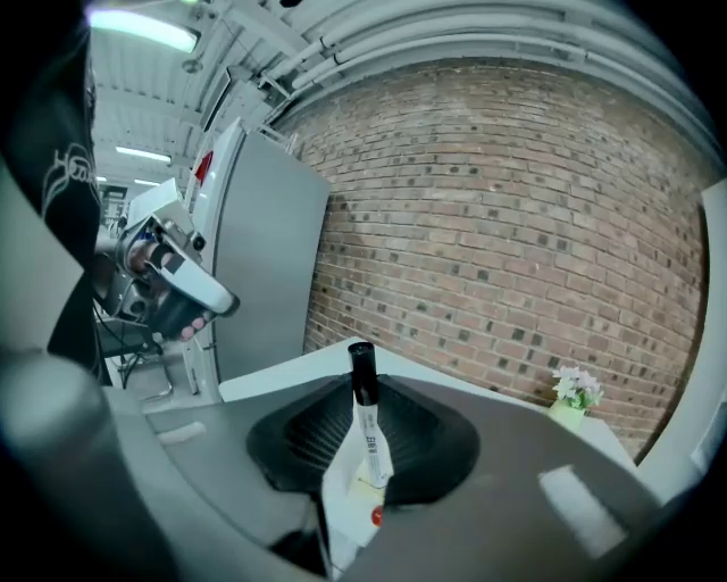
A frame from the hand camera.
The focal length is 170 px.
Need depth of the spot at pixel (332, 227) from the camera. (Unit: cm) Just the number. 91.2
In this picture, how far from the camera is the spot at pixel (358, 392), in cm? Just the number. 10.7
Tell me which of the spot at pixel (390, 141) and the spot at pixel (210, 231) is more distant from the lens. spot at pixel (390, 141)
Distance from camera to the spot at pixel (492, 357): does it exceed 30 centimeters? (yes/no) Yes
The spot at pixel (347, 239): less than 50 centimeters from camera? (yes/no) No
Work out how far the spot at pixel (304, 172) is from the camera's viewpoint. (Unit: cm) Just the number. 67.4
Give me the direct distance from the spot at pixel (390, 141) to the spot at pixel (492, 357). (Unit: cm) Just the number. 107.5
